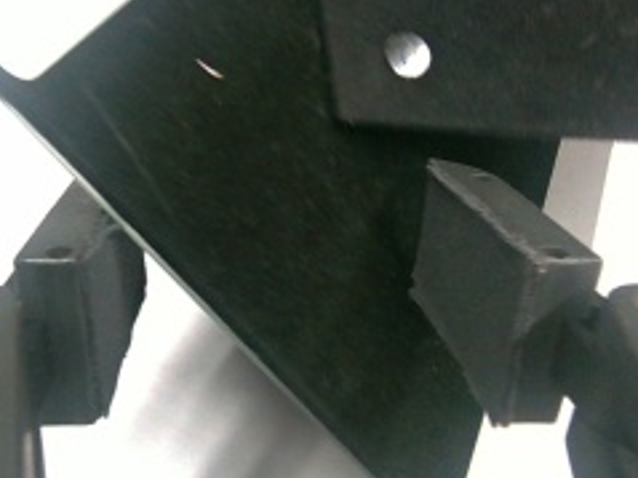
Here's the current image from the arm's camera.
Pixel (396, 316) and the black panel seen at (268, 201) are 3.5 centimeters apart.
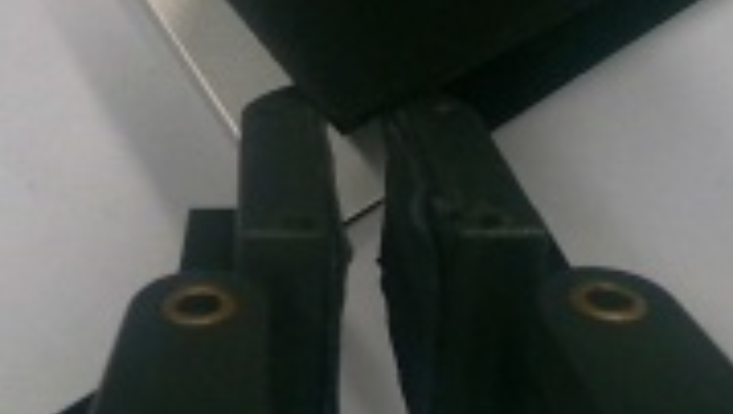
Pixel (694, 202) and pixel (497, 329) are 7.2 centimeters apart.
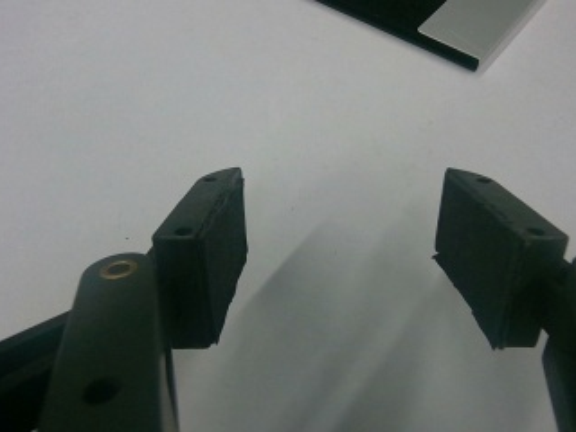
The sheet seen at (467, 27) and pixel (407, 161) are 7.8 centimeters apart.
